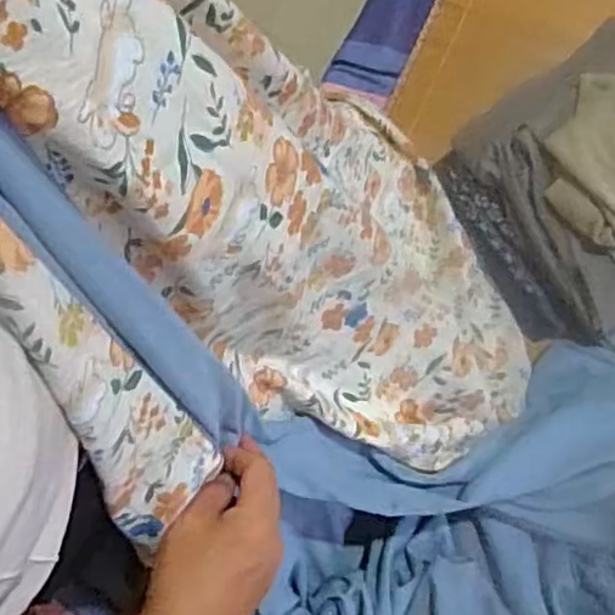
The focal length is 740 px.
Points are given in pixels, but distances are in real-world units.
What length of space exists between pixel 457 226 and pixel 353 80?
0.823 ft

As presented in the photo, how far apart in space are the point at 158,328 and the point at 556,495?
492 millimetres

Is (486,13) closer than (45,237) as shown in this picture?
No

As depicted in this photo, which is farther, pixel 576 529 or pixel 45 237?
pixel 576 529

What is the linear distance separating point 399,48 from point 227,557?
2.305 feet

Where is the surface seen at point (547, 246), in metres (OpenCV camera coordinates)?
(0.267, -0.069, 0.807)

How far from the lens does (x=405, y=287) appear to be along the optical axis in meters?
0.617

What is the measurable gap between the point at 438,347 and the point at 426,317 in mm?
41

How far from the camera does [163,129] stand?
0.302 meters

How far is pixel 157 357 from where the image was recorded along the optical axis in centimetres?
37.9

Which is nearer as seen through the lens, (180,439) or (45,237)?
(45,237)

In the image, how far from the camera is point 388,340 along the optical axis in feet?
2.109

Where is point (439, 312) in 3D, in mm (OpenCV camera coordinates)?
(121, 4, 667)

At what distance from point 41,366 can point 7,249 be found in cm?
6.0

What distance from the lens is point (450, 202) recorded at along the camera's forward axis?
84.7cm

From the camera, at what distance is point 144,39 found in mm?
283

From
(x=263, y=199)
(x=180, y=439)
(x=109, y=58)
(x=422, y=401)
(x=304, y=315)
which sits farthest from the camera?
(x=422, y=401)

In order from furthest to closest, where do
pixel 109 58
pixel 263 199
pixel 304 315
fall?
pixel 304 315, pixel 263 199, pixel 109 58

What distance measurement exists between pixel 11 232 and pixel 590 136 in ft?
2.110

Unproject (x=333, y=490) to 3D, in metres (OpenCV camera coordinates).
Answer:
(0.022, 0.150, 0.617)

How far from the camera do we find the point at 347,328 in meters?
0.601

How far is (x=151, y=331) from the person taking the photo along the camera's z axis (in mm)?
363

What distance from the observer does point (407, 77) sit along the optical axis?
92.0 cm
